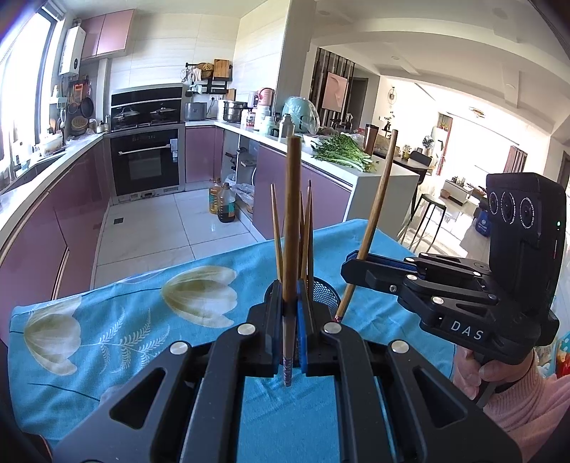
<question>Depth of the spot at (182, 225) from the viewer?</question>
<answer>176 centimeters</answer>
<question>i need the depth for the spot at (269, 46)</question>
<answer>154 centimeters</answer>
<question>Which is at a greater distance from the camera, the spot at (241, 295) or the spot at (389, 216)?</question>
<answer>The spot at (389, 216)</answer>
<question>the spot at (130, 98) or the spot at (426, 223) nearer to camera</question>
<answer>The spot at (130, 98)</answer>
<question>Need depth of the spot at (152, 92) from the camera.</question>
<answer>179 centimeters</answer>
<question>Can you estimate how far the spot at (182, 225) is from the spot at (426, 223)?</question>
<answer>327 centimeters</answer>
